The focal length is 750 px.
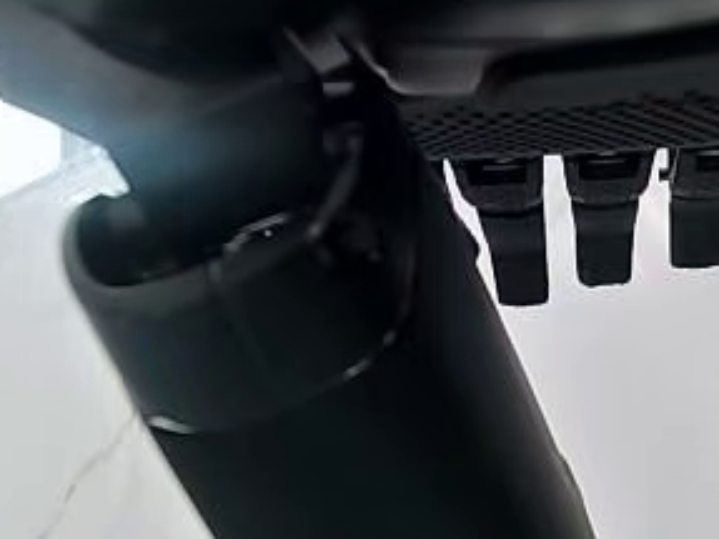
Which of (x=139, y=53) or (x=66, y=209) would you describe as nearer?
(x=139, y=53)

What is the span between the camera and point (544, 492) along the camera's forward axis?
73 millimetres

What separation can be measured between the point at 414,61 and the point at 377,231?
14 millimetres

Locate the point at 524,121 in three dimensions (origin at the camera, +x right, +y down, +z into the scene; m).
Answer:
(0.016, -0.014, 0.072)

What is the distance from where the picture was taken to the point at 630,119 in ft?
0.235

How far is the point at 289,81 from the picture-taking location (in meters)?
0.060

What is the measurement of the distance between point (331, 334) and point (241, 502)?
1.9cm

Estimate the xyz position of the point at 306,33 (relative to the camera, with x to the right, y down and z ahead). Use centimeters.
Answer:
(-0.3, -1.7, 5.7)

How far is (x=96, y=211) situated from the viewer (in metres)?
0.068

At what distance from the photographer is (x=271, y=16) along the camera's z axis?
2.20 inches

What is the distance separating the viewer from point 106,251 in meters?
0.067

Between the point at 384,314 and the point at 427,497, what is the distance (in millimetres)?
18

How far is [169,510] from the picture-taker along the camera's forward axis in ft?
2.781

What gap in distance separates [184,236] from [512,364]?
0.033 metres

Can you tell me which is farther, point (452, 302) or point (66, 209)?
point (66, 209)

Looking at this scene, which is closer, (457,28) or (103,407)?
(457,28)

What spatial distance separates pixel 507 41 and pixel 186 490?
48 mm

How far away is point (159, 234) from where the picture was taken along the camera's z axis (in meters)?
0.066

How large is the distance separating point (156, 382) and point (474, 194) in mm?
77

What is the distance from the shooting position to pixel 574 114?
7.1 centimetres

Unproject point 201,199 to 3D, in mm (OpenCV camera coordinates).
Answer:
(-12, -5, 65)
